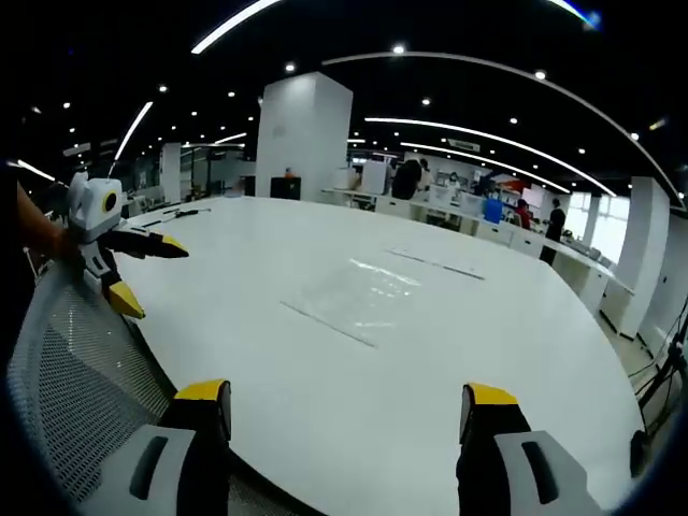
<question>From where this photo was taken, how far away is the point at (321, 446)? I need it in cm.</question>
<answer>about 15.0 cm</answer>
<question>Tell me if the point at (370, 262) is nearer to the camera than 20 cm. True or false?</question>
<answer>false</answer>
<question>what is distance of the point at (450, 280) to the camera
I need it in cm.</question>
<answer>about 47.9 cm</answer>
